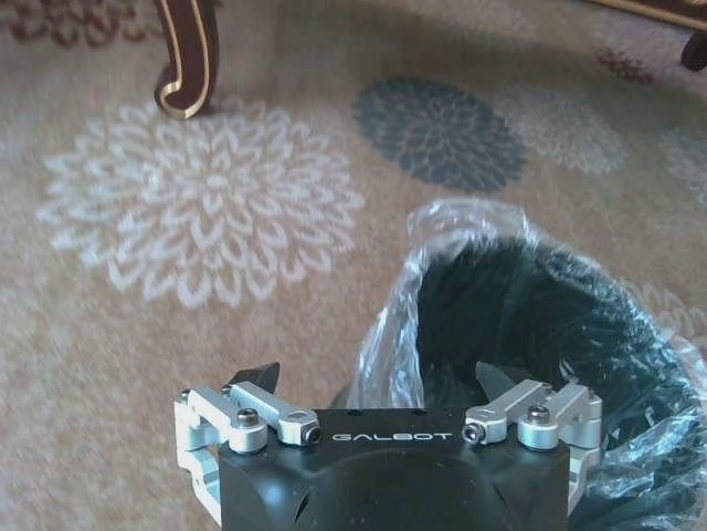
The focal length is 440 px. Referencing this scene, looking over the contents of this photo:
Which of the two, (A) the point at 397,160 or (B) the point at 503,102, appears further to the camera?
(B) the point at 503,102

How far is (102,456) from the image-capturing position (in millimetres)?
409

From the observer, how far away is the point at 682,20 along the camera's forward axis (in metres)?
0.648

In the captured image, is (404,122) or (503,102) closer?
(404,122)

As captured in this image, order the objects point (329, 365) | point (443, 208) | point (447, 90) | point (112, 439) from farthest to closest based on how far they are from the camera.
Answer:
point (447, 90)
point (329, 365)
point (112, 439)
point (443, 208)

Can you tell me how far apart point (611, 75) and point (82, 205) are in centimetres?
140.1

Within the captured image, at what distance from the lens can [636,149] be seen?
1.033 m

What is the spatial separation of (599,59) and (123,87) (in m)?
1.329

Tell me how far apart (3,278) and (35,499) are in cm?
25.1

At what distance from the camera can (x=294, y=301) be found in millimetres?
561

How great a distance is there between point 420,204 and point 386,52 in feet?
1.648

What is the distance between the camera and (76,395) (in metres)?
0.435

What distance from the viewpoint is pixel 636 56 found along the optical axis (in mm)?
1415

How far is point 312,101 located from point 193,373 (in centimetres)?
57.4

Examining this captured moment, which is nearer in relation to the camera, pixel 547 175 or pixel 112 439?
pixel 112 439

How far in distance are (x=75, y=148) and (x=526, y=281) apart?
0.637m

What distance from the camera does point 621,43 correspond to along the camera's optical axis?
145.8 centimetres

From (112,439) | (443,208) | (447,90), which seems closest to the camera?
(443,208)

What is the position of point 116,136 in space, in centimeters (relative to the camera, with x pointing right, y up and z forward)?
(-36.4, 20.6, 65.9)

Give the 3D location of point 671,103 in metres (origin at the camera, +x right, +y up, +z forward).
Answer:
(0.913, 0.487, 1.248)

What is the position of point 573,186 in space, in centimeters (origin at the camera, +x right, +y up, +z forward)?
(44.1, 17.2, 87.4)

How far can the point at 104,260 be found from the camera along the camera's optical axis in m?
0.531

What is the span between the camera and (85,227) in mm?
553
